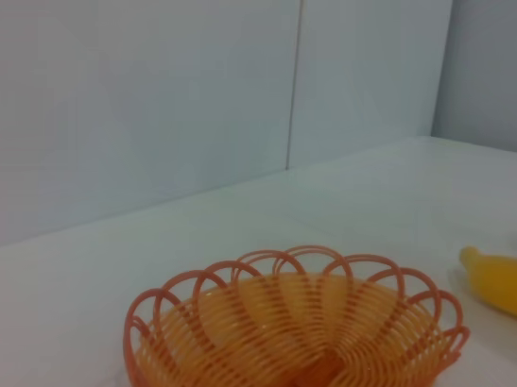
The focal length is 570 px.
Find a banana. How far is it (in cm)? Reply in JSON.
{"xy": [493, 278], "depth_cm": 38.2}
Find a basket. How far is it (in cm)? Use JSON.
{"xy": [294, 353], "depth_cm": 30.9}
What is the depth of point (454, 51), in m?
0.882
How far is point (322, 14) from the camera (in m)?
0.641
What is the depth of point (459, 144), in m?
0.847
